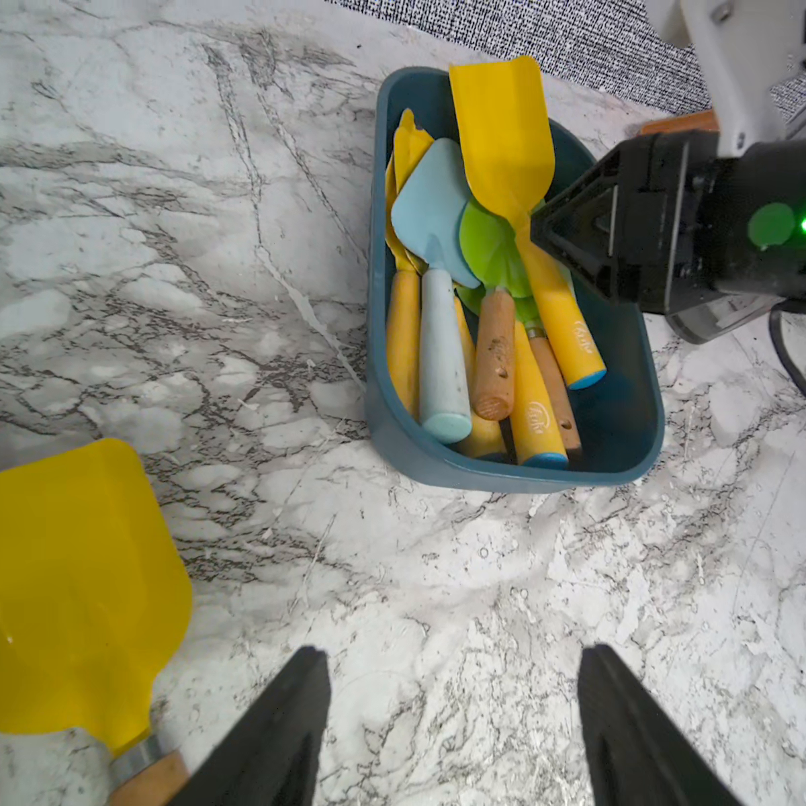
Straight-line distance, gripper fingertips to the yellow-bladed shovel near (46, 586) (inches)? Approximately 5.9 inches.
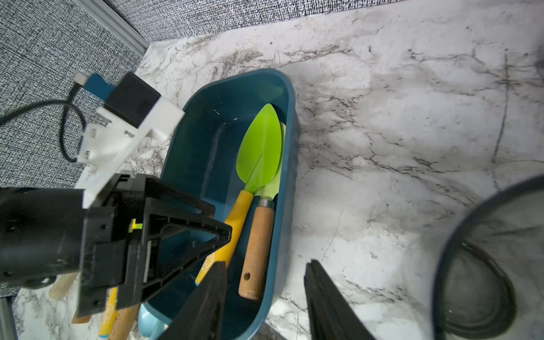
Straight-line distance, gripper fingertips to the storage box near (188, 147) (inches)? Approximately 8.2 inches.
